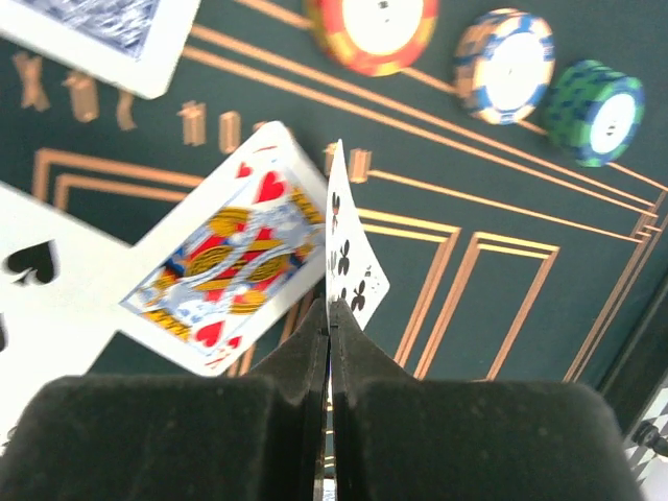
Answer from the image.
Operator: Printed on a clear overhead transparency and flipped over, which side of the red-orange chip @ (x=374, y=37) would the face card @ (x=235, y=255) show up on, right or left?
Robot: Right
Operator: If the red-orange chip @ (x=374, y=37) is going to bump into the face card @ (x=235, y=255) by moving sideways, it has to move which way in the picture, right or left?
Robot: Left
